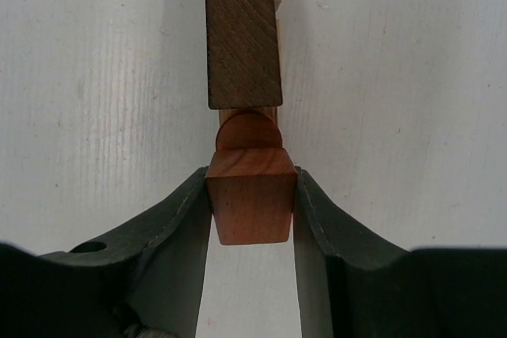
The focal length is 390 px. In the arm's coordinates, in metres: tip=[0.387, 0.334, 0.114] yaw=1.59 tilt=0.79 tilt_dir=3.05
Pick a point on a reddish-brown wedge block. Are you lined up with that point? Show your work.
Reddish-brown wedge block: at (251, 182)
Spot straight below the gripper: (253, 176)
Offset right in the image ≈ -0.002 m
Offset up in the image ≈ 0.002 m
Image right, in the arm's axes = (cos(yaw), sin(yaw)) = (cos(1.59), sin(1.59)) = (-0.019, 1.000)
Image up, in the arm's axes = (-sin(yaw), cos(yaw)) = (-1.000, -0.019)
Move = offset right * image right + offset up * image up = -0.002 * (-0.019, 1.000) + 0.002 * (-1.000, -0.019) = (-0.002, -0.002) m
New position = tip + move = (0.387, 0.334) + (-0.002, -0.002) = (0.385, 0.332) m
Distance to move = sqrt((-0.002)^2 + (-0.002)^2) = 0.003 m
Lined up (within 0.02 m)? 0.003 < 0.02, so yes
